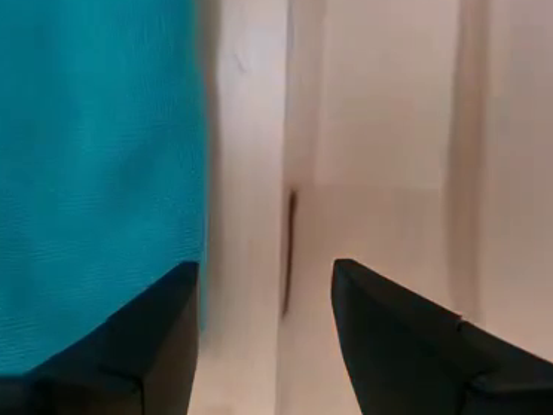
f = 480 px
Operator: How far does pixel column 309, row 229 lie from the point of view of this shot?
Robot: approx. 143 mm
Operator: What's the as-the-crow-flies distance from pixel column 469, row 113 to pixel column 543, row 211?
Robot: approx. 33 mm
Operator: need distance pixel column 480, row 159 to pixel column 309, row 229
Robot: approx. 49 mm
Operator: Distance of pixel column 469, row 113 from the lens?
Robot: approx. 132 mm
